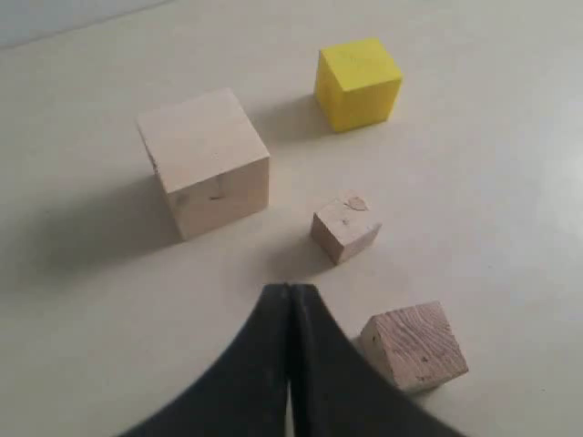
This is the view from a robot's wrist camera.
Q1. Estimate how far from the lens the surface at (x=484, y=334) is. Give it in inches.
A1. Its depth is about 14.0 in.

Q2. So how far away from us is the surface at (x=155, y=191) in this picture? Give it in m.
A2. That's 0.409 m.

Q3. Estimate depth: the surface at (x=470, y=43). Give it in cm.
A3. Its depth is about 53.1 cm.

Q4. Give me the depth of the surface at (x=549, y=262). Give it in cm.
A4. Around 38.9 cm.

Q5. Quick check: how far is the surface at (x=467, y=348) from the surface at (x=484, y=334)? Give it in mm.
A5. Around 19 mm.

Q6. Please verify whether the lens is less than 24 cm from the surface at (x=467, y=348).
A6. no

